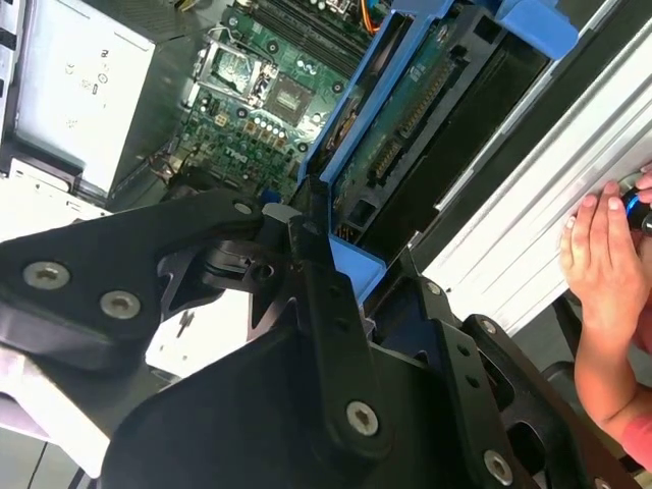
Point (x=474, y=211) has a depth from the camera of 308 mm.
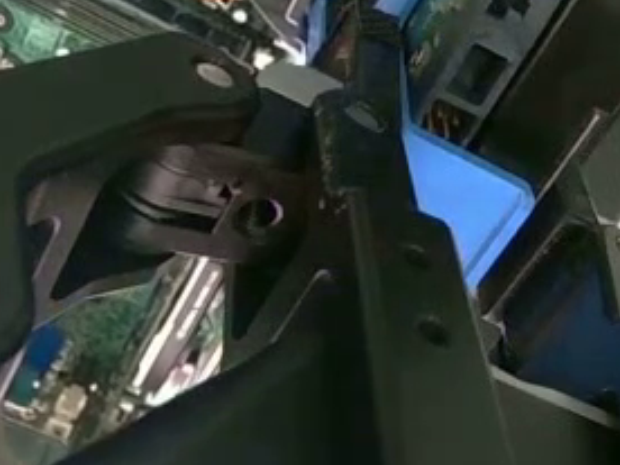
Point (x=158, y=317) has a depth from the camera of 386 mm.
